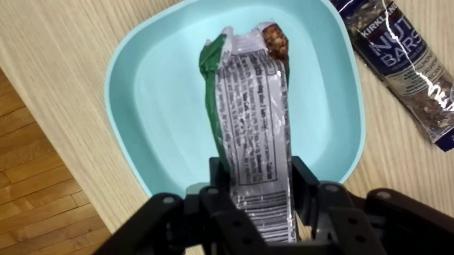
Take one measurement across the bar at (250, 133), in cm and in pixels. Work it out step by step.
Real span ≈ 3.5 cm
Opposite edges: (213, 135), (289, 131)
Apparent span = √((289 - 213)² + (135 - 131)²) = 76 px
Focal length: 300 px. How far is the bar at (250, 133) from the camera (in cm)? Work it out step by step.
Distance from the camera = focal length × real span / apparent span = 300 × 3.5 / 76 = 13.8 cm
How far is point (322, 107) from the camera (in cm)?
25.4
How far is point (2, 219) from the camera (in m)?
1.185
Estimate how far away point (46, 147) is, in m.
1.073
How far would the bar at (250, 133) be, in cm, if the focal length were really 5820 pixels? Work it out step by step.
Distance from the camera = focal length × real span / apparent span = 5820 × 3.5 / 76 = 268.0 cm
